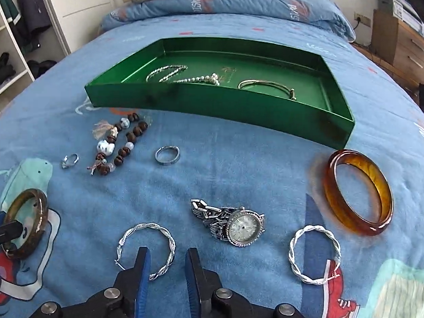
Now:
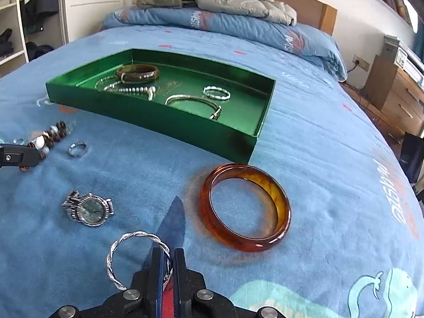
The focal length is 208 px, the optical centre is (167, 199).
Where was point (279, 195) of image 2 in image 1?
[378, 174]
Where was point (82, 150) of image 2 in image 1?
[172, 155]
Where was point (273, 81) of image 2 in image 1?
[318, 55]
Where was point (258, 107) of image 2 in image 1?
[316, 85]
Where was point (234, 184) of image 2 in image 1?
[342, 171]
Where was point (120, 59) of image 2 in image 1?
[152, 52]
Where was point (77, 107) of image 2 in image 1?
[136, 107]
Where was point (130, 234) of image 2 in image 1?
[283, 247]
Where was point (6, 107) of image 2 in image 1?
[36, 124]
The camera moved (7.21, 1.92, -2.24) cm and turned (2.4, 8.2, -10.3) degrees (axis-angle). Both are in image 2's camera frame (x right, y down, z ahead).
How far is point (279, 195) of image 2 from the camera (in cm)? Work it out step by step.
Same point in image 1: (378, 174)
Lens distortion: too large to triangulate
Depth by eye: about 15.4 cm
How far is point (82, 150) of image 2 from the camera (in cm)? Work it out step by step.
Same point in image 1: (172, 155)
Lens distortion: too large to triangulate
Depth by eye: about 19.1 cm
